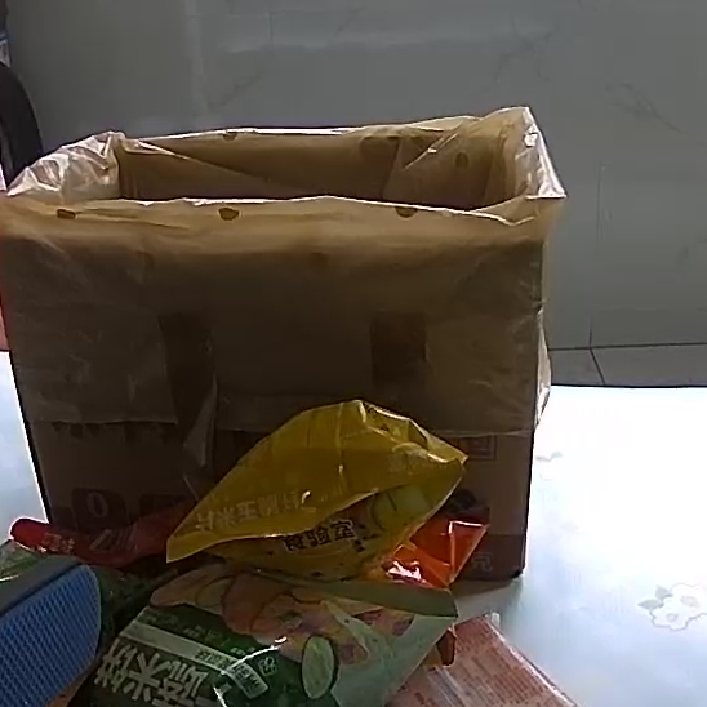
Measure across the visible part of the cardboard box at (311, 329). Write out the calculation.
True size ≈ 29.0 cm
Opposite edges: (7, 305), (545, 348)
Size in pixels = √((545 − 7)² + (348 − 305)²) = 540 px
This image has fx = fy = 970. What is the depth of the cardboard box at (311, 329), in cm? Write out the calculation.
Distance from the camera = focal length × true size ÷ size in pixels = 970 × 29.0 ÷ 540 = 52.1 cm
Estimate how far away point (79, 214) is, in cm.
47.6
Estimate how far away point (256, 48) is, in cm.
166.6
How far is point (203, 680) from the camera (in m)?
0.352
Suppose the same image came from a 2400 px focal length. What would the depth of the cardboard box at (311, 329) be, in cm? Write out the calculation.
Distance from the camera = focal length × true size ÷ size in pixels = 2400 × 29.0 ÷ 540 = 128.9 cm
